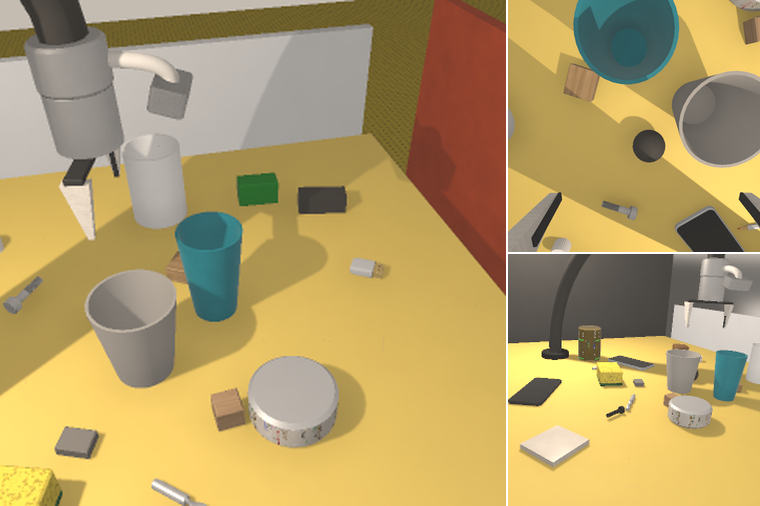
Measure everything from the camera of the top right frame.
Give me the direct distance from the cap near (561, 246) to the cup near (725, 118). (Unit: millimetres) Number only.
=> 312
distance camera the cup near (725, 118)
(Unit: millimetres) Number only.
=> 226
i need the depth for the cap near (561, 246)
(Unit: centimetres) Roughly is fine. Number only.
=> 30
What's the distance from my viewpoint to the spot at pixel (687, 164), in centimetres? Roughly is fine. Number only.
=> 28
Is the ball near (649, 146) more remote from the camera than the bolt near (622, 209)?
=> No.
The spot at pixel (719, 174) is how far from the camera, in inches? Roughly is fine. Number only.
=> 11
